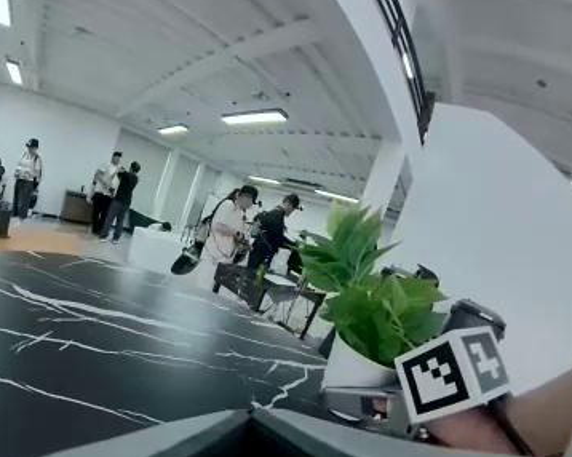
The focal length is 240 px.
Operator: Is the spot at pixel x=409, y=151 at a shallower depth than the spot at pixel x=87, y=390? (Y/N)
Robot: N.
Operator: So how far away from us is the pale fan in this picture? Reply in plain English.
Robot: I don't see a pale fan.
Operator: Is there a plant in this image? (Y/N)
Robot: Y.
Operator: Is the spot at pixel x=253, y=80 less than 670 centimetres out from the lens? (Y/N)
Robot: Y.
